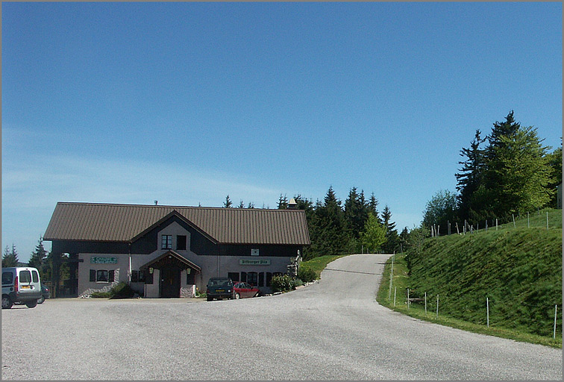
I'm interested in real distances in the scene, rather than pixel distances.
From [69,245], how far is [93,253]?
7.31 ft

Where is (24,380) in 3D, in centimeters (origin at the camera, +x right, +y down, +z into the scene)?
(-488, 359, 991)

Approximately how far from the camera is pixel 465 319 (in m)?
23.8

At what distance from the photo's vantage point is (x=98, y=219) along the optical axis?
46656mm

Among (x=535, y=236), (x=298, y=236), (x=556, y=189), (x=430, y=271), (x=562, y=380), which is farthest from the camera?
(x=556, y=189)

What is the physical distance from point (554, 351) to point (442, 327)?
5.36 m

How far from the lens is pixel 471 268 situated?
1261 inches

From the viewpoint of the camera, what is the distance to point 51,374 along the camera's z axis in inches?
404

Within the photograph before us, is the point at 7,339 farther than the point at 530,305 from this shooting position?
No

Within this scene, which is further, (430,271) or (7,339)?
(430,271)

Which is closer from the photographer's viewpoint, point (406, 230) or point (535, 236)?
point (535, 236)

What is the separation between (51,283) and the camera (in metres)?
46.8

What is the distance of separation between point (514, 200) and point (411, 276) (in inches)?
986

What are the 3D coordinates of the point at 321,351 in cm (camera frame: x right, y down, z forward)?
(101, 404, 1319)

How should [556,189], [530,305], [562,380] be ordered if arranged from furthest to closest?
[556,189] > [530,305] > [562,380]

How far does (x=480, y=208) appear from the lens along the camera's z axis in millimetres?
69500

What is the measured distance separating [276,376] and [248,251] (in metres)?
35.2

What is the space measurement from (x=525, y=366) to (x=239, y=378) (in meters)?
6.55

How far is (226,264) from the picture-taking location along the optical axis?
1763 inches

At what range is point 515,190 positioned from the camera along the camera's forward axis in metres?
60.2

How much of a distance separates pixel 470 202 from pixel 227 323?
200 ft

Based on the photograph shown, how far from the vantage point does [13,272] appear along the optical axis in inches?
971

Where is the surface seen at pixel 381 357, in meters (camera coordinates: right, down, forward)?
(2.38, 3.96, 12.45)
